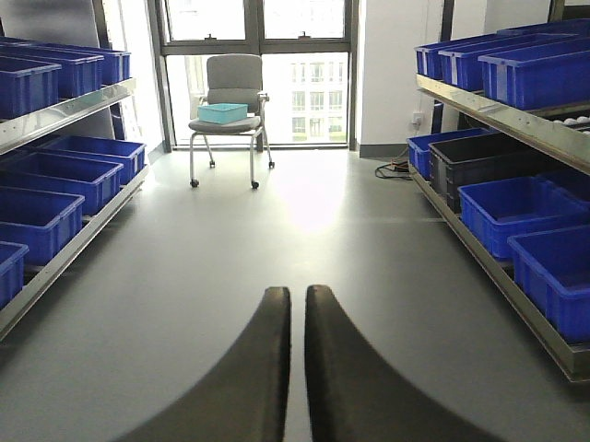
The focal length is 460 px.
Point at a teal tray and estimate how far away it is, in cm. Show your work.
Location: (222, 112)
Edges: (197, 113), (247, 113)
Span in the image = 247 - 197 = 50 px
Real span ≈ 34.8 cm
Distance = focal length × real span / span in the image = 460 × 34.8 / 50 = 320.2 cm
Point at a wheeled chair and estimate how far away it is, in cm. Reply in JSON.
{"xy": [231, 92], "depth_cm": 345.1}
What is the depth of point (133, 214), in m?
2.786
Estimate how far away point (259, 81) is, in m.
3.460
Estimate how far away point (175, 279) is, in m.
2.036
